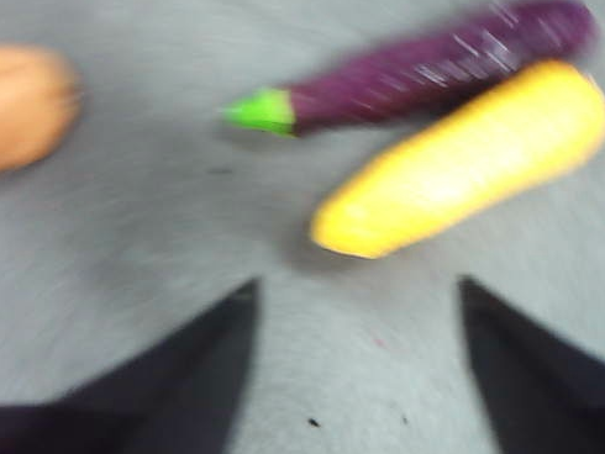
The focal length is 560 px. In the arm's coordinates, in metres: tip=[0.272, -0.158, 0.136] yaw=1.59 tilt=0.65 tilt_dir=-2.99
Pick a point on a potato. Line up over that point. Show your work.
Potato: pixel (5, 106)
Going straight down, the gripper lands at: (389, 318)
Offset right in the picture ≈ -0.161 m
Offset up in the picture ≈ 0.089 m
Picture right, in the arm's axes = (cos(yaw), sin(yaw)) = (cos(1.59), sin(1.59)) = (-0.019, 1.000)
Picture up, in the arm's axes = (-sin(yaw), cos(yaw)) = (-1.000, -0.019)
Move = offset right × picture right + offset up × picture up = -0.161 × (-0.019, 1.000) + 0.089 × (-1.000, -0.019) = (-0.086, -0.163) m
New position = tip + move = (0.272, -0.158) + (-0.086, -0.163) = (0.186, -0.321) m
Distance to move = √((-0.086)² + (-0.163)²) = 0.184 m
Lined up to begin with (within 0.02 m)? 0.184 ≥ 0.02, so no
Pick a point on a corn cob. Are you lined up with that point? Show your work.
Corn cob: pixel (468, 164)
Going straight down, the gripper lands at: (389, 318)
Offset right in the picture ≈ 0.037 m
Offset up in the picture ≈ 0.061 m
Picture right, in the arm's axes = (cos(yaw), sin(yaw)) = (cos(1.59), sin(1.59)) = (-0.019, 1.000)
Picture up, in the arm's axes = (-sin(yaw), cos(yaw)) = (-1.000, -0.019)
Move = offset right × picture right + offset up × picture up = 0.037 × (-0.019, 1.000) + 0.061 × (-1.000, -0.019) = (-0.062, 0.036) m
New position = tip + move = (0.272, -0.158) + (-0.062, 0.036) = (0.210, -0.122) m
Distance to move = √((-0.062)² + 0.036²) = 0.072 m
Lined up (within 0.02 m)? 0.072 ≥ 0.02, so no
